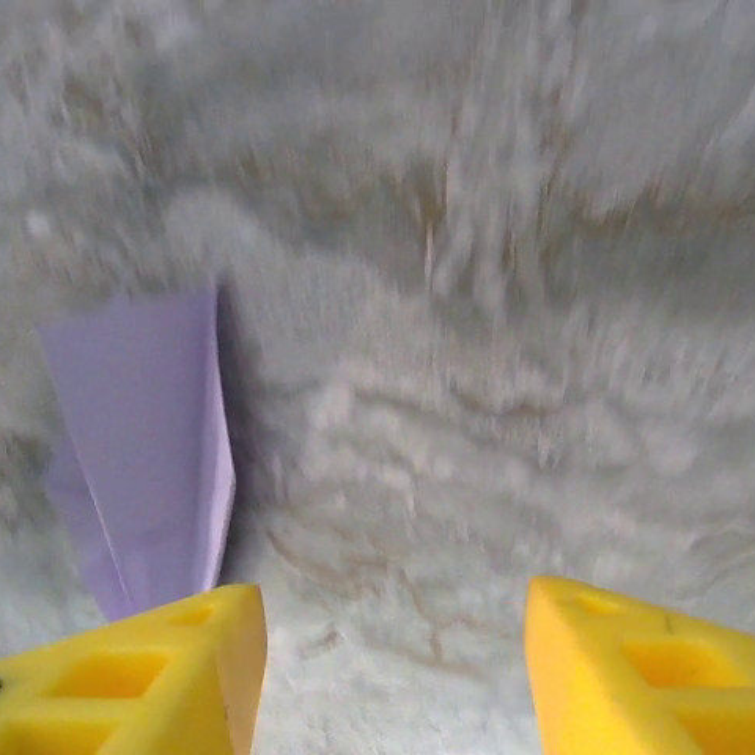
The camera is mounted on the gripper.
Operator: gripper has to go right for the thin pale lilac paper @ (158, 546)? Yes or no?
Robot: no
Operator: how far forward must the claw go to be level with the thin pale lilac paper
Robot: 159 mm from the fingertips.
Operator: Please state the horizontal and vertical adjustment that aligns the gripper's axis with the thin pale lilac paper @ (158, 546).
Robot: It's 110 mm left and 124 mm down.
